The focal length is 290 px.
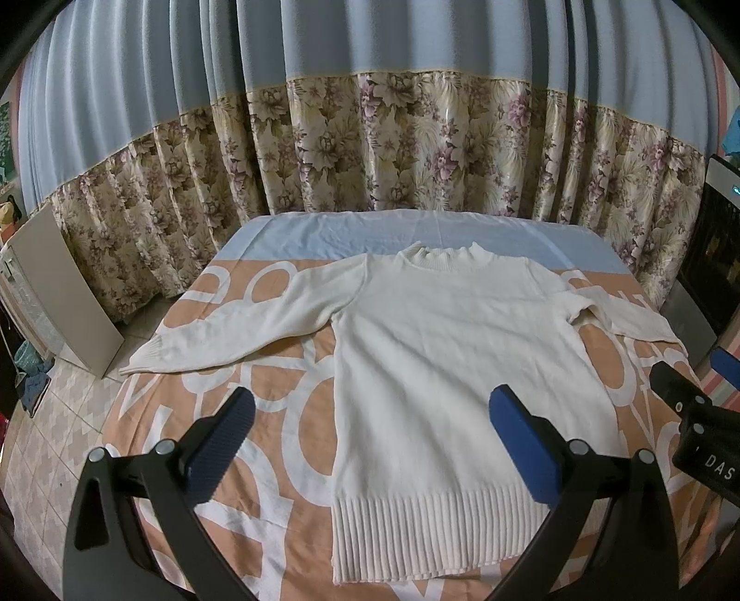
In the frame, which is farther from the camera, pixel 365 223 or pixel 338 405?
pixel 365 223

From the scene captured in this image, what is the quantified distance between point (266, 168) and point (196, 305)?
1.906ft

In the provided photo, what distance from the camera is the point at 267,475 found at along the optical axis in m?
0.252

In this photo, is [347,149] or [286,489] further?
[347,149]

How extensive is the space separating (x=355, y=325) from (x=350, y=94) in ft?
2.488

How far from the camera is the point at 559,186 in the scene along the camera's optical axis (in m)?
0.737

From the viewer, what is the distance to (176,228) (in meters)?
1.078

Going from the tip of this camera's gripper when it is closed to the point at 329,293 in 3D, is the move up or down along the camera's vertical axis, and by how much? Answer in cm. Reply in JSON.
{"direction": "up", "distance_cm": 5.1}

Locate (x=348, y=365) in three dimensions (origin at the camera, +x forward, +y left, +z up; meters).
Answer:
(0.354, 0.027, -0.079)

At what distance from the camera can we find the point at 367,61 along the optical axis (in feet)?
1.975

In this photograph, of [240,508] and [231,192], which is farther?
[231,192]

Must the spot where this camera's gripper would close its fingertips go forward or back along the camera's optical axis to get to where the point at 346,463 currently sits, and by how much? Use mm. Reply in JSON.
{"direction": "forward", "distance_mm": 125}

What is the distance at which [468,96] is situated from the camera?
63.7 cm

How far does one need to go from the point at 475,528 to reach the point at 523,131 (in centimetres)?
90.1

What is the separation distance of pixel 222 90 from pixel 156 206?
0.665 m

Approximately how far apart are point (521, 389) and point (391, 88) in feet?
2.751

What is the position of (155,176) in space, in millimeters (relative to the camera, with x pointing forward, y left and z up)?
(888, 943, 556)

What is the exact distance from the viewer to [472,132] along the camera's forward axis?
2.421 feet

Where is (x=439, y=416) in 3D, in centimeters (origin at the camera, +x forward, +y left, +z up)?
(29.8, -7.8, -12.8)

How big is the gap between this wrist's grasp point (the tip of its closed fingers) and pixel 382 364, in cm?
23.4

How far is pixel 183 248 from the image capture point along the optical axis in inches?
45.33

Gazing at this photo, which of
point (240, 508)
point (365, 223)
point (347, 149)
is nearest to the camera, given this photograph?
point (240, 508)

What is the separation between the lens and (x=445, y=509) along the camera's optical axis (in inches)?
8.38

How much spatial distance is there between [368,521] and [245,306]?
15.55 inches

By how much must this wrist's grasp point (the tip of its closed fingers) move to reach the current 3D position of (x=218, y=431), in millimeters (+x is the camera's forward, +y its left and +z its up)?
(-51, 51, -8)

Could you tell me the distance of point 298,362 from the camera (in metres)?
0.376

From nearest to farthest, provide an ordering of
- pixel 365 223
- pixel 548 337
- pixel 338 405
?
pixel 338 405, pixel 548 337, pixel 365 223
